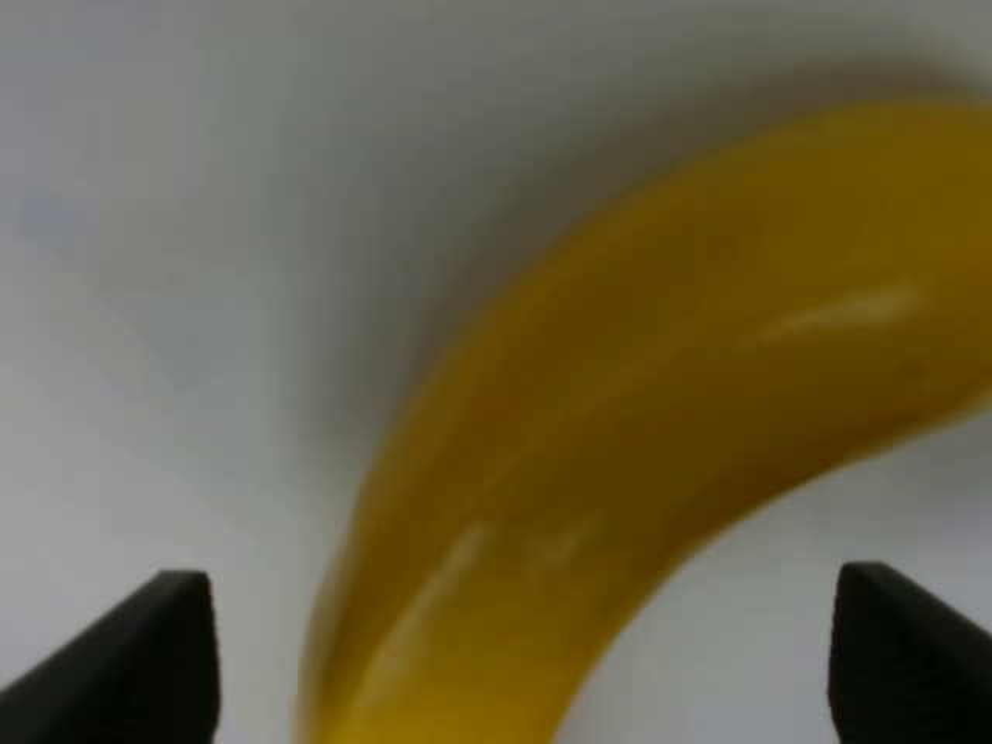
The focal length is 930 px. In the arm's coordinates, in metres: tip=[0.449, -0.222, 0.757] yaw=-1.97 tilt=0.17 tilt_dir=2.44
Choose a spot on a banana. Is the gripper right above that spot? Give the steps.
Banana: at (622, 450)
Spot straight below the gripper: (530, 618)
Offset right in the picture: about 0.010 m
Offset up in the picture: about 0.030 m
Picture right, in the arm's axes = (cos(yaw), sin(yaw)) = (cos(-1.97), sin(-1.97)) = (-0.389, -0.921)
Picture up, in the arm's axes = (-sin(yaw), cos(yaw)) = (0.921, -0.389)
Move = offset right * picture right + offset up * picture up = 0.010 * (-0.389, -0.921) + 0.030 * (0.921, -0.389) = (0.024, -0.021) m
Goal = tip + move = (0.449, -0.222) + (0.024, -0.021) = (0.473, -0.243) m
Length of the move = sqrt(0.024^2 + (-0.021)^2) = 0.032 m
Lined up (within 0.02 m)? 0.032 >= 0.02, so no
